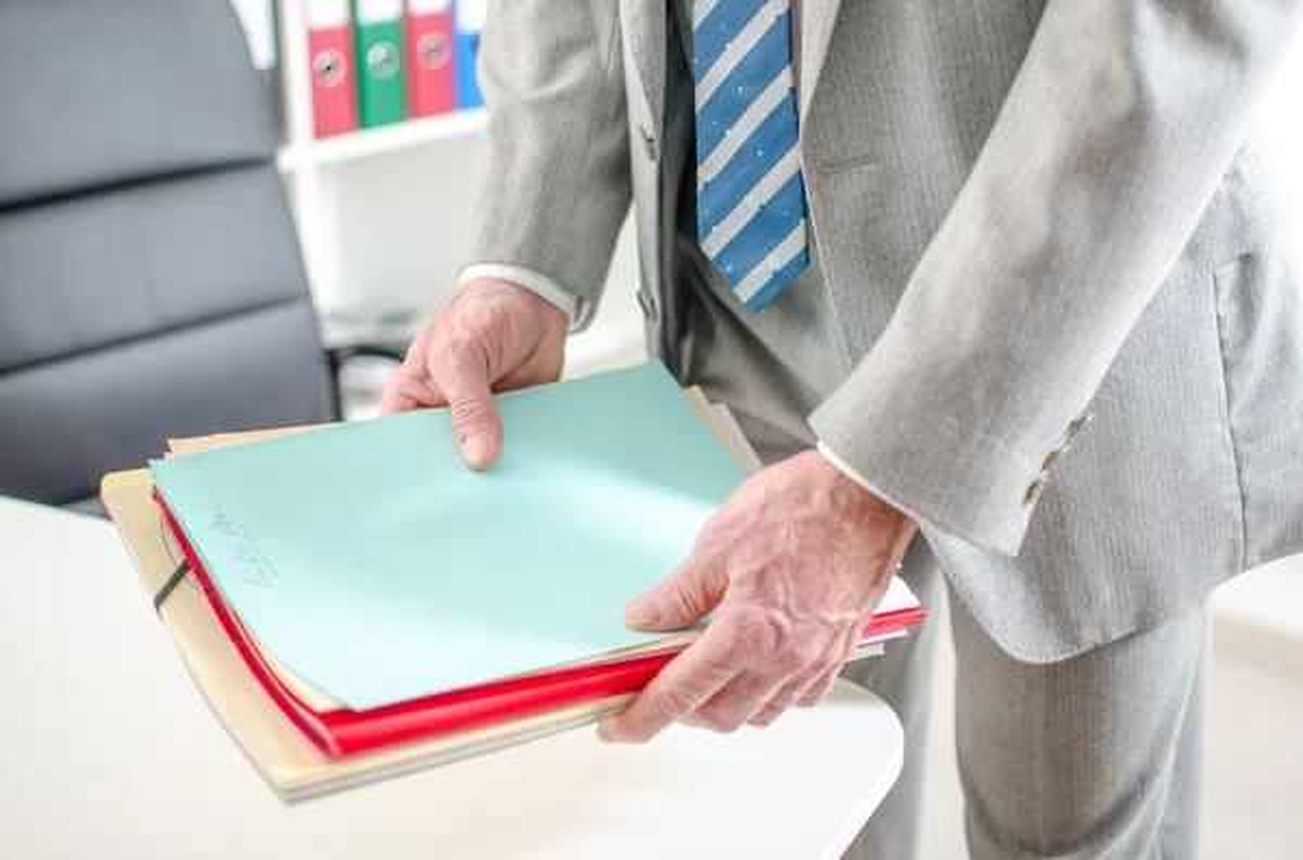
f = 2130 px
The picture puts the teal folder @ (454, 533) at a depth of 45.9 inches.
The depth of the red folder @ (467, 698) is 41.0 inches.
From the teal folder @ (454, 533) to the red folder @ (467, 698) it is 5.7 inches.
From one end to the other, the teal folder @ (454, 533) is roughly 11.5 inches.
In real life, the red folder @ (467, 698) is about 12.8 inches long.
